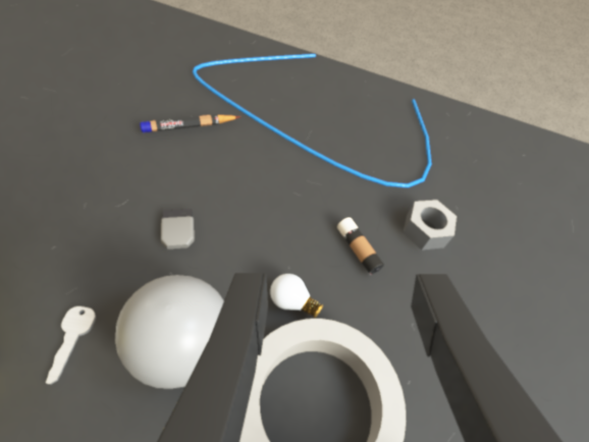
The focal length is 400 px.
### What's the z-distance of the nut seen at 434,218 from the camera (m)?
0.360 metres

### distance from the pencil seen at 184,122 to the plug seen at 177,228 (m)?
0.124 metres

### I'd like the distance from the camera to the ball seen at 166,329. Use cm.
21.5 centimetres

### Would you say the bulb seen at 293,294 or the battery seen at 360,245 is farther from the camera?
The battery

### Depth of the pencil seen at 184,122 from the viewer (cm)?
38.9 centimetres

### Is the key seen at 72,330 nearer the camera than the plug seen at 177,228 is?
Yes

